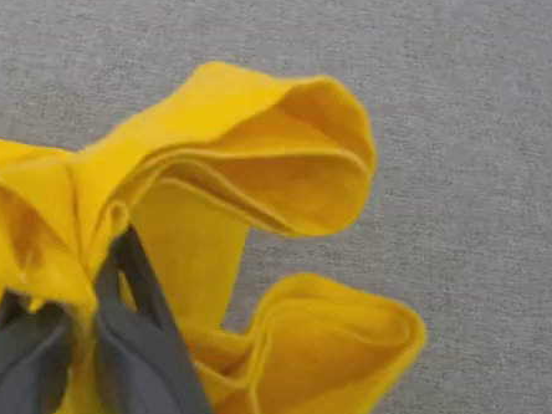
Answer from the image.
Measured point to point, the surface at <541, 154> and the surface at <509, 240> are 4.9 centimeters apart.
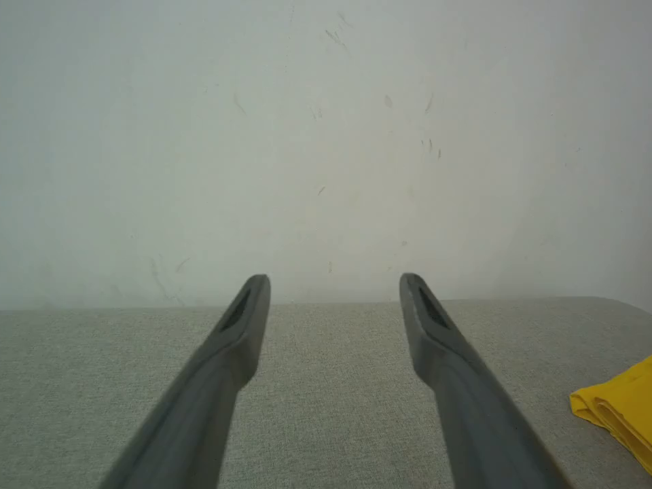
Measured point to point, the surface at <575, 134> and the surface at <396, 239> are 34.5 centimeters apart.
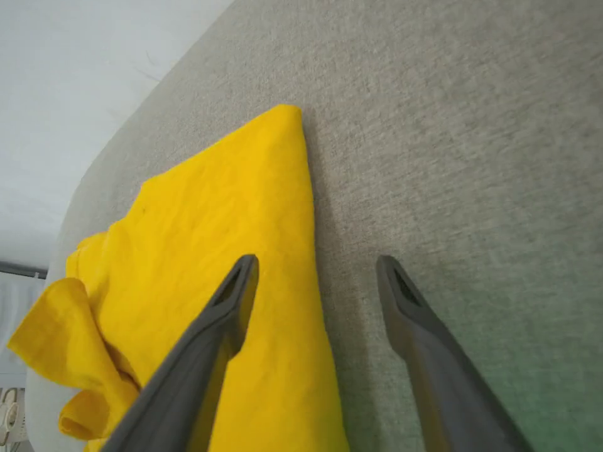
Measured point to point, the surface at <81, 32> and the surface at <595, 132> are 67.8 centimeters apart.
